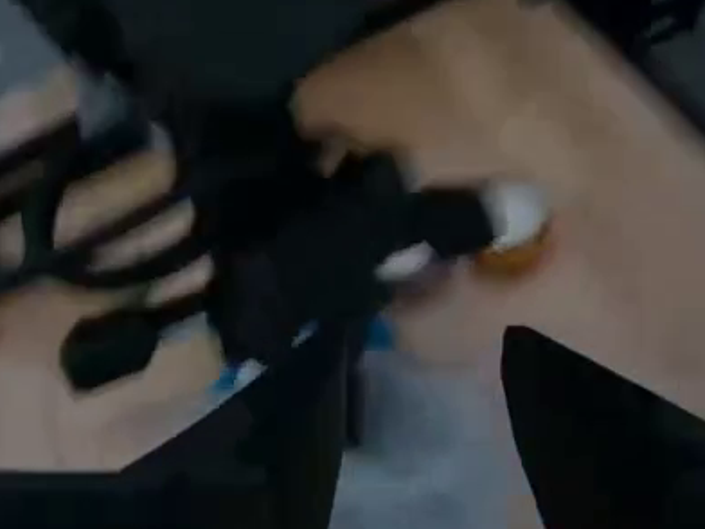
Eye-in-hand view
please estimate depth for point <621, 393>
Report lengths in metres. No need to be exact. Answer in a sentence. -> Point <621, 393> has a depth from the camera of 0.08m.
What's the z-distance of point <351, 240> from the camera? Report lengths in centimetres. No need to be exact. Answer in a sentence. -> Point <351, 240> appears at a camera distance of 22cm.
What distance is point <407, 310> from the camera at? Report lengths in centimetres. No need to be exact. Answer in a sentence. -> The z-distance from the camera to point <407, 310> is 42cm.
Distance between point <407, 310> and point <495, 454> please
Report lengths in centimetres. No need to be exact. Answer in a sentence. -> The estimated distance from point <495, 454> to point <407, 310> is 12cm.
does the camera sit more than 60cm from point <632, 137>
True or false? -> false
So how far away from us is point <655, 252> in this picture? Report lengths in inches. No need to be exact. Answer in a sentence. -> From the lens, point <655, 252> is about 16in away.
